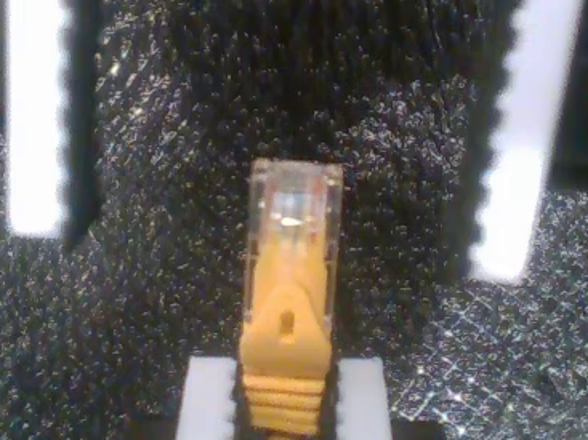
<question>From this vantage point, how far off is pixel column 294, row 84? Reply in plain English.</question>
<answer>The camera's distance to pixel column 294, row 84 comes out to 0.392 meters.</answer>
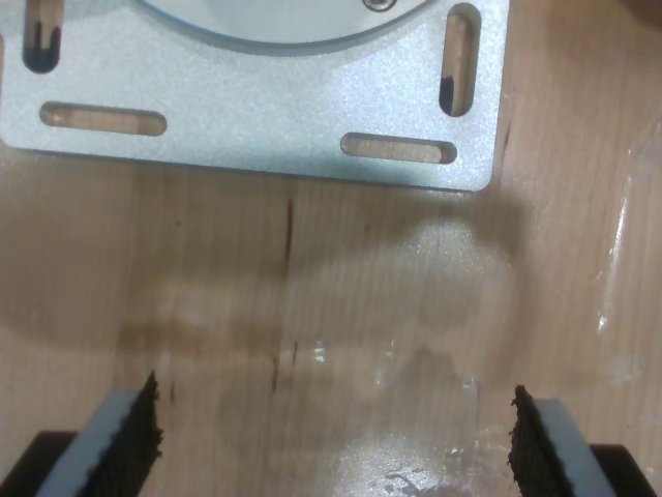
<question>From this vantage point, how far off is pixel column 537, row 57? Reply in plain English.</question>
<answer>The camera's distance to pixel column 537, row 57 comes out to 0.177 meters.</answer>
